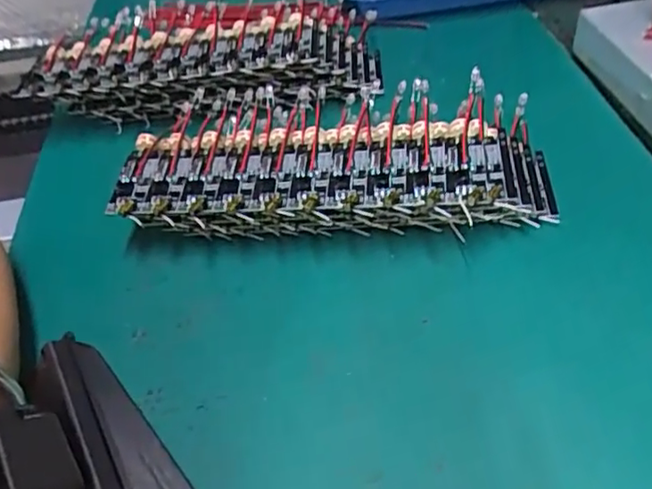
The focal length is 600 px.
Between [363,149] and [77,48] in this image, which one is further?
[77,48]

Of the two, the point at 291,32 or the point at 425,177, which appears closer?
the point at 425,177

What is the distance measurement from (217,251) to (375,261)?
0.231ft

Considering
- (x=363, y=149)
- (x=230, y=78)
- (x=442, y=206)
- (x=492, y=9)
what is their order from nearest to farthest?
(x=442, y=206) < (x=363, y=149) < (x=230, y=78) < (x=492, y=9)

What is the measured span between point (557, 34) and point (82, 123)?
0.29 metres

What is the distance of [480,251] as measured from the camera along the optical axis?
0.818 ft

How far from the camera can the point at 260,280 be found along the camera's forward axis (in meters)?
0.25

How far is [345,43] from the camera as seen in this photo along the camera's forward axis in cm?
34.9

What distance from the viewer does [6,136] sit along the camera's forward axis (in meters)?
0.90

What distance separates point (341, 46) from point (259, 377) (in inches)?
8.21

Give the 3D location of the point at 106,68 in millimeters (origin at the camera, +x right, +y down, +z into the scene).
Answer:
(-118, -95, 326)

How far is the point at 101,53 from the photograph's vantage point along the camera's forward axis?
0.34 metres

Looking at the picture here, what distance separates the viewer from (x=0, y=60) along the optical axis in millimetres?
1024

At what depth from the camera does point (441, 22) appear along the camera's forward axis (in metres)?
0.39

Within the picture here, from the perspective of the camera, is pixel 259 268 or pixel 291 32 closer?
pixel 259 268

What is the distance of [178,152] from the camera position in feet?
0.89

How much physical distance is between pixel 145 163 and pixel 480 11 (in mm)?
245

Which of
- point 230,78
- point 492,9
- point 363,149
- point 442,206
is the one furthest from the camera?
point 492,9

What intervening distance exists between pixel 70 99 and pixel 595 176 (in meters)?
0.28

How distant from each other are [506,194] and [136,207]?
151mm

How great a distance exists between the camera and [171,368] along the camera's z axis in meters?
0.23

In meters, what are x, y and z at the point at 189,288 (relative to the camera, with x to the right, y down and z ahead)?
(-0.057, 0.019, 0.254)

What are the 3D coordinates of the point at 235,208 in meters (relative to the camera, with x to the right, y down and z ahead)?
(-0.037, -0.015, 0.246)
